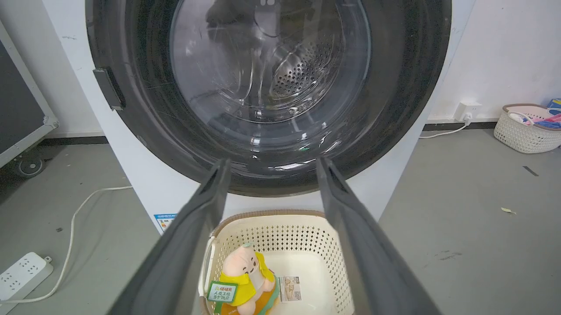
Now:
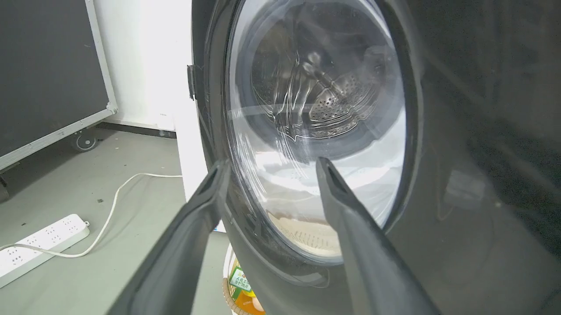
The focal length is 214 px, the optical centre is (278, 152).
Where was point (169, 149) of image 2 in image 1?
hidden
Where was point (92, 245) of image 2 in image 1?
[58, 282]
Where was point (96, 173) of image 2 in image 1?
[49, 199]
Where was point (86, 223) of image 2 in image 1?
[48, 258]
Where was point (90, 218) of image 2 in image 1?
[50, 252]
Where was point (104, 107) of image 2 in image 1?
[41, 124]
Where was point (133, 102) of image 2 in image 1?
[73, 111]
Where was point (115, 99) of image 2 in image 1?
[51, 111]
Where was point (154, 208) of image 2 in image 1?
[121, 226]
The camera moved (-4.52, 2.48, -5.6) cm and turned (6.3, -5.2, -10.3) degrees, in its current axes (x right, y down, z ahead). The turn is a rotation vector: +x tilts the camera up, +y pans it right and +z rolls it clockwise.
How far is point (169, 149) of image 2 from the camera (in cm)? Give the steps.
Match in image 1: hidden, so can't triangulate
Estimated depth ≈ 105.2 cm
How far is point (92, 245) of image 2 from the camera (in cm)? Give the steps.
Match in image 1: (58, 282)
Lens distortion: too large to triangulate
Estimated depth ≈ 59.3 cm
